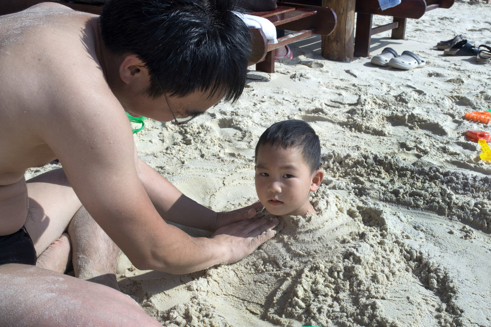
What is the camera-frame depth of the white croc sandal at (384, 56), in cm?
491.4
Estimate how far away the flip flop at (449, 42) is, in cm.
537.1
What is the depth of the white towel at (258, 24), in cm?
365.4
